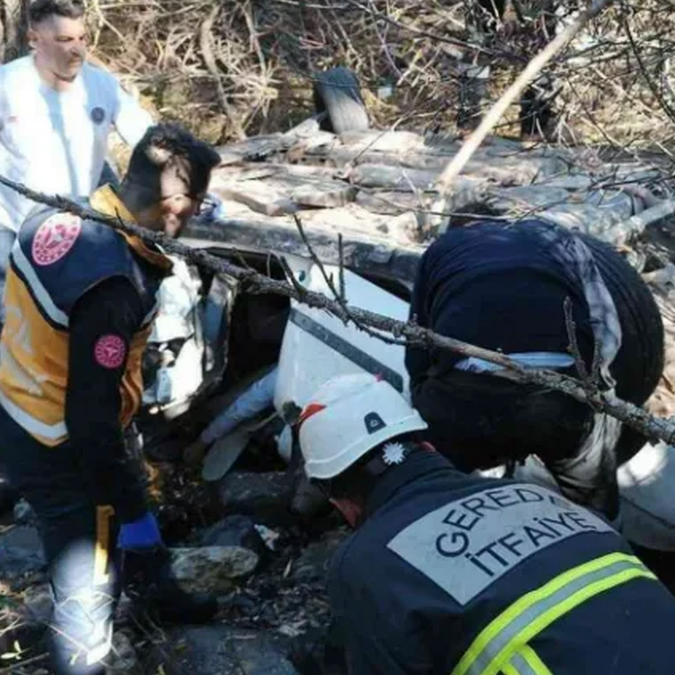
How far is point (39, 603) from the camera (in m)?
3.564
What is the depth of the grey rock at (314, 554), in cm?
374.4
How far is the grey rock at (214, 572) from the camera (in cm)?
360.9
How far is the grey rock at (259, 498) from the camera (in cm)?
395.1
